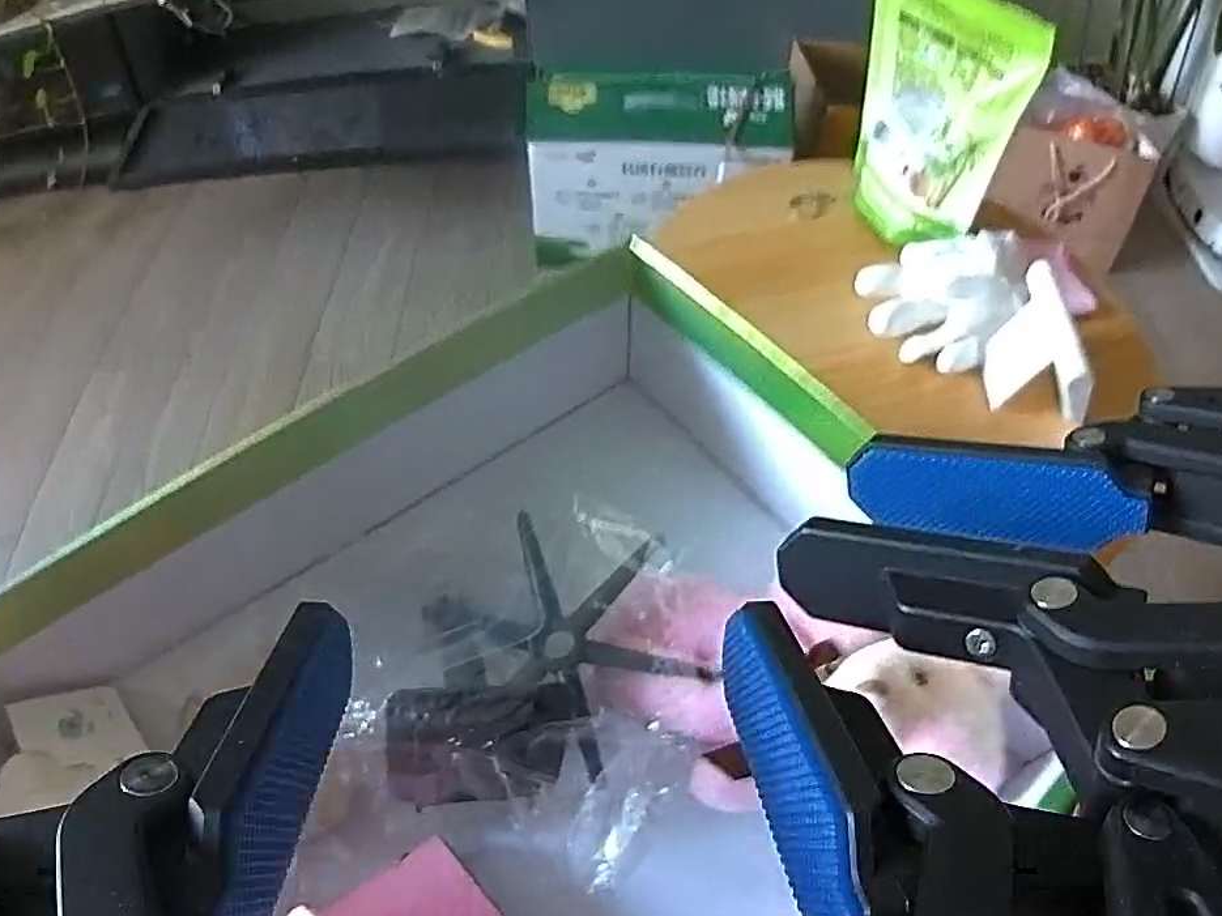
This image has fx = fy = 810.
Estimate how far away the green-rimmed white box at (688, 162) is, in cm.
104.7
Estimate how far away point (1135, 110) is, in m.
1.041
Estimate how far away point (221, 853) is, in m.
0.068
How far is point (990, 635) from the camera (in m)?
0.098
